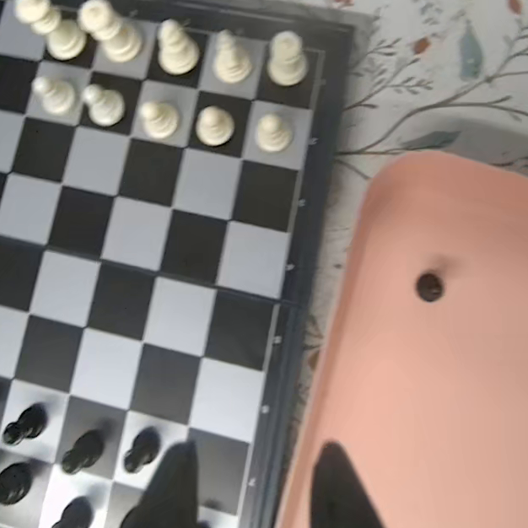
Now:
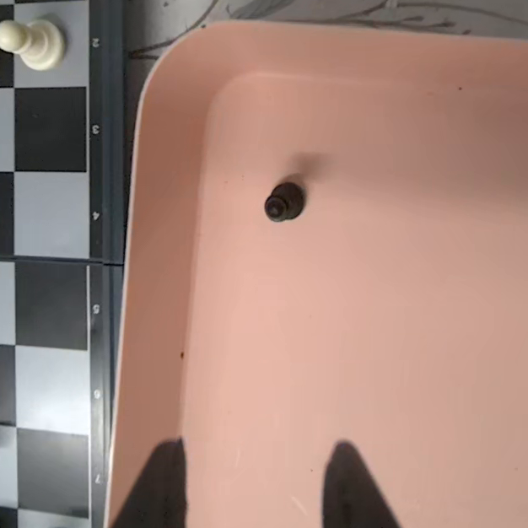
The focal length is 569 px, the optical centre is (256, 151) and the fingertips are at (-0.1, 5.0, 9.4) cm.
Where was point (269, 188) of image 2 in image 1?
[416, 275]
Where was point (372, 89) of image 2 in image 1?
[506, 221]
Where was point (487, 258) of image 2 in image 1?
out of view
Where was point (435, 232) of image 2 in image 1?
out of view
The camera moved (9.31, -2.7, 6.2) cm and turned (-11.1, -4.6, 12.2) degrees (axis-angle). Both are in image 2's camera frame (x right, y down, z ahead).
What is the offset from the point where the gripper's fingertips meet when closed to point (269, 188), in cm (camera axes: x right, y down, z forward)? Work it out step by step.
Match in image 1: (416, 275)
Lens distortion: small
With the camera's turn undone = (416, 275) rotated by (11.1, 4.6, -12.2) degrees = (474, 124)
Shift in x = 474 − 269 = 205 px
Pixels from centre = 474 − 256 = 218 px
Depth = (focal length × move right − pixels from centre × move ahead) ÷ shift = (569 × 9.31 − 218 × 6.2) ÷ 205 = (5297.39 − 1351.6) ÷ 205 = 3945.79 ÷ 205 = 19.2 cm
Right of the camera = (x − centre x) × depth ÷ focal length = (269 − 256) × 19.2 ÷ 569 = 0.4 cm
Down from the camera = (y − centre y) × depth ÷ focal length = (188 − 151) × 19.2 ÷ 569 = 1.2 cm
From the fingertips = (right, down, depth) − fingertips = (0.4, 1.2, 19.2) − (-0.1, 5.0, 9.4) = (0.5, -3.8, 9.8) cm
Would the fingertips close on that exact spot? no
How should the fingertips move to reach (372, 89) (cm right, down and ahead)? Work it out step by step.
Match in image 1: (506, 221)
Lens distortion: small
With the camera's turn undone = (506, 221) rotated by (11.1, 4.6, -12.2) degrees = (561, 50)
Shift in x = 561 − 372 = 189 px
Pixels from centre = 561 − 256 = 305 px
Depth = (focal length × move right − pixels from centre × move ahead) ÷ shift = (569 × 9.31 − 305 × 6.2) ÷ 189 = (5297.39 − 1891) ÷ 189 = 3406.39 ÷ 189 = 18.0 cm
Right of the camera ≈ 3.7 cm
Down from the camera ≈ -1.8 cm
From the fingertips = (right, down, depth) − fingertips = (3.7, -1.8, 18.0) − (-0.1, 5.0, 9.4) = (3.8, -6.8, 8.6) cm
Would the fingertips close on that exact spot? no
